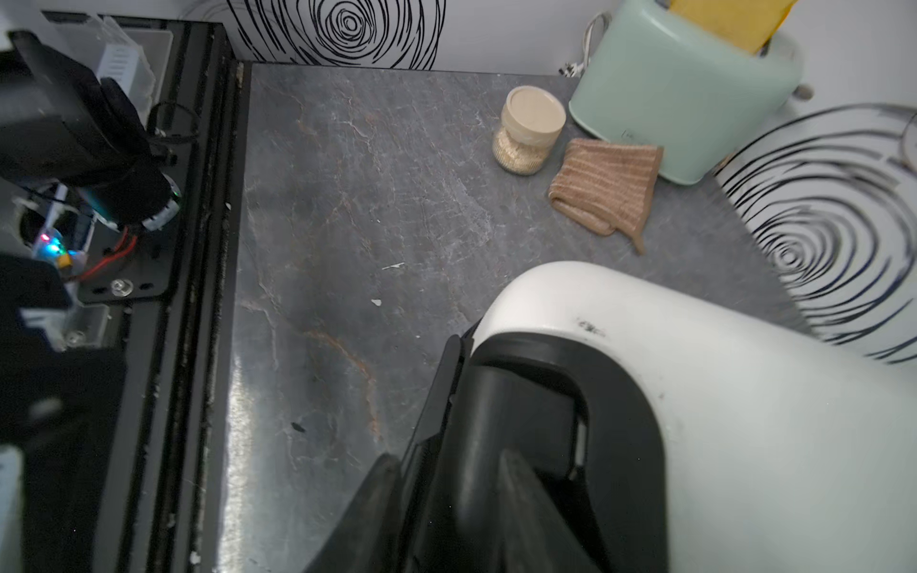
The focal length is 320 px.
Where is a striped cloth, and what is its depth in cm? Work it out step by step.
Pixel: (600, 192)
Edges: (552, 182), (651, 200)
Span in pixels = sqrt((651 - 552)**2 + (200 - 182)**2) = 101 px
Physical span ~ 14.3 cm
Depth = focal length * physical span / span in pixels = 320 * 14.3 / 101 = 45.3 cm
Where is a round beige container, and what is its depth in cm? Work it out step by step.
Pixel: (533, 118)
Edges: (501, 118), (554, 143)
Span in pixels = sqrt((554 - 501)**2 + (143 - 118)**2) = 59 px
Physical span ~ 7.3 cm
Depth = focal length * physical span / span in pixels = 320 * 7.3 / 59 = 39.6 cm
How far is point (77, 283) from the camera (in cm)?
28.9
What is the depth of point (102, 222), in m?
0.31
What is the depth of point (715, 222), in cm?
48.2
